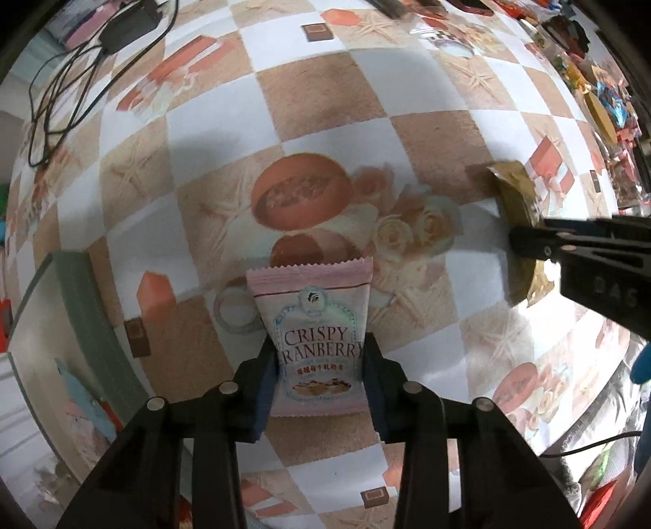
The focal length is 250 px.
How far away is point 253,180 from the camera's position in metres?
0.116

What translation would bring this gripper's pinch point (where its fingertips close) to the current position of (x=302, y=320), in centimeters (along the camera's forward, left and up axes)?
(-2.2, 0.8, 1.6)

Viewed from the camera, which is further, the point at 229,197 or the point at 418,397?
the point at 229,197

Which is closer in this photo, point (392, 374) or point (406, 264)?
point (392, 374)

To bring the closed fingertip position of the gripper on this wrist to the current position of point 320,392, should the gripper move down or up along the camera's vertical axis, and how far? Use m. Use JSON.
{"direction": "down", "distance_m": 0.022}

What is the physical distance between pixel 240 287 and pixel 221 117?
0.098 m

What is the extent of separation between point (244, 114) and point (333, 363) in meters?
0.140

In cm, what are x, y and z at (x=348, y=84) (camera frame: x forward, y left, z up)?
(11.4, -1.6, 11.2)

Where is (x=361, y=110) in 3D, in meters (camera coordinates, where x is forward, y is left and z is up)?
(0.115, -0.023, 0.093)

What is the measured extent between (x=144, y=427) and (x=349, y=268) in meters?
0.099

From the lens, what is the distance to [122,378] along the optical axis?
11.6 cm

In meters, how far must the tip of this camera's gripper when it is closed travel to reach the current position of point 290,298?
0.037

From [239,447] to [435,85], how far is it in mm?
264

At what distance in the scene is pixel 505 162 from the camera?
0.115 m

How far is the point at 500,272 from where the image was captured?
0.393 ft

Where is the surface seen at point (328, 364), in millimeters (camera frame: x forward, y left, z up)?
(112, -4, -41)

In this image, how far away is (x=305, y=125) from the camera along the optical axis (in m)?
0.115

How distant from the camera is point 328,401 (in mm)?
116

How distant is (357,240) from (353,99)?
8.3cm

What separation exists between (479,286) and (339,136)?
0.112 m

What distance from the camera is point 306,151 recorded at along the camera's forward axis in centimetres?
11.6

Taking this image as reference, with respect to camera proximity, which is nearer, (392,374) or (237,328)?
(392,374)

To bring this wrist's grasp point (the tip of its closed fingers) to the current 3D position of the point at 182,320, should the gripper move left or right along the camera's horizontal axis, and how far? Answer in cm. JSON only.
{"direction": "left", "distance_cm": 7.4}

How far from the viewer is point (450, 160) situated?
4.59 inches

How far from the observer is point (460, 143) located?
0.116 meters
